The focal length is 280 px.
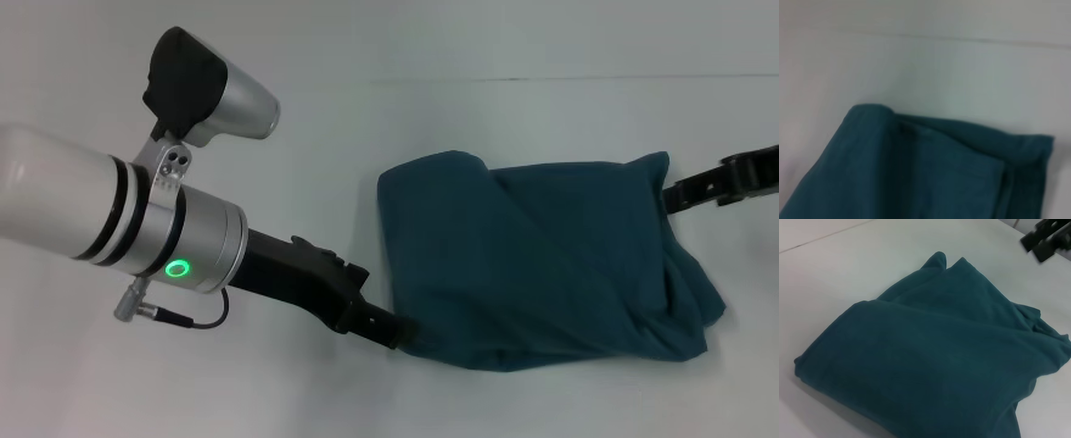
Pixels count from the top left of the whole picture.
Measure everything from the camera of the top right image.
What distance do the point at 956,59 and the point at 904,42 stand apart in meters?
0.100

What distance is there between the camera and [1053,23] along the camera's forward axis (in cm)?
37.7

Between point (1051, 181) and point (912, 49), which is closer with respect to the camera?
point (1051, 181)

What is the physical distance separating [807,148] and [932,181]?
0.650 ft

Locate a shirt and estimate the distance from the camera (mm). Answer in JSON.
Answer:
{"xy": [915, 177], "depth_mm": 315}

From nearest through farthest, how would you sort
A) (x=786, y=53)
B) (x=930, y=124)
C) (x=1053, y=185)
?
1. (x=1053, y=185)
2. (x=930, y=124)
3. (x=786, y=53)

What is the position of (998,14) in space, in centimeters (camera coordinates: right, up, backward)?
(10.6, 14.2, -41.4)

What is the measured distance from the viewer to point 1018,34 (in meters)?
0.385

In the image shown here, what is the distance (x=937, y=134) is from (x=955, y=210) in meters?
0.088

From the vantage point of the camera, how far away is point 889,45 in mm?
451

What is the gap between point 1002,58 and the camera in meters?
0.373

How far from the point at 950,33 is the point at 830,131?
0.230 m

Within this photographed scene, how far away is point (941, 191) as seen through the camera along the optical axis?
0.301 meters

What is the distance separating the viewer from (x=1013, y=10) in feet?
1.342

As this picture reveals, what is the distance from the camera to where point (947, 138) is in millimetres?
326

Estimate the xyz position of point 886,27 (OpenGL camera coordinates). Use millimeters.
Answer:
(-71, 140, -474)

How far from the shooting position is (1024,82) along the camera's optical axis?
346 mm

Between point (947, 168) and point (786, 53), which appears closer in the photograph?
point (947, 168)
